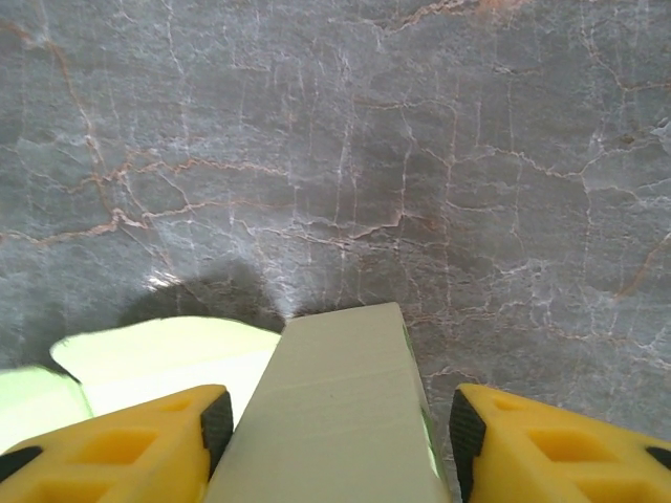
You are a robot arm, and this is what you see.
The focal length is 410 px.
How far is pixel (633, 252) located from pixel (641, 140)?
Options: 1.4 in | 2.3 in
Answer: 1.4 in
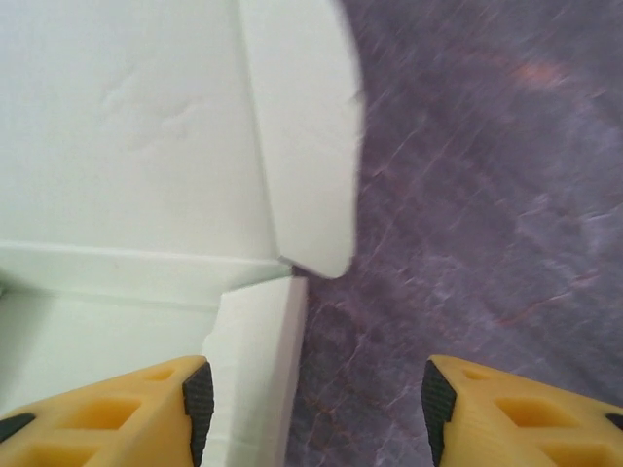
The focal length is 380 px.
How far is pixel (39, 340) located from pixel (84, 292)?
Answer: 1.2 in
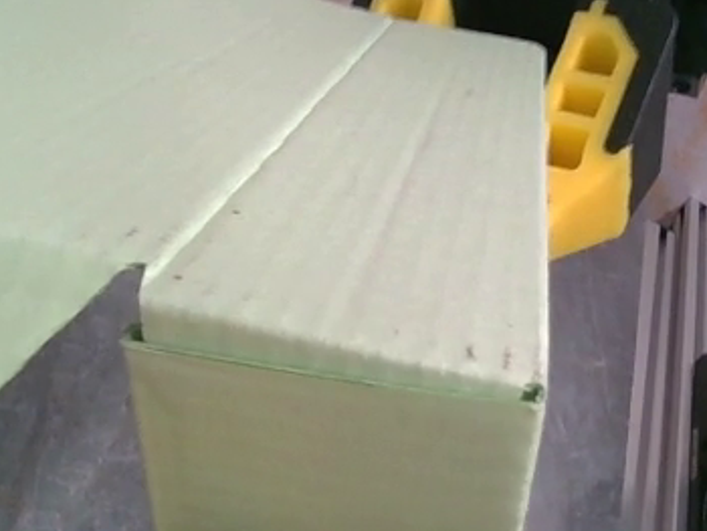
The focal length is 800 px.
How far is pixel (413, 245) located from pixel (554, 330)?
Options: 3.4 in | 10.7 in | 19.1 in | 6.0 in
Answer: 19.1 in
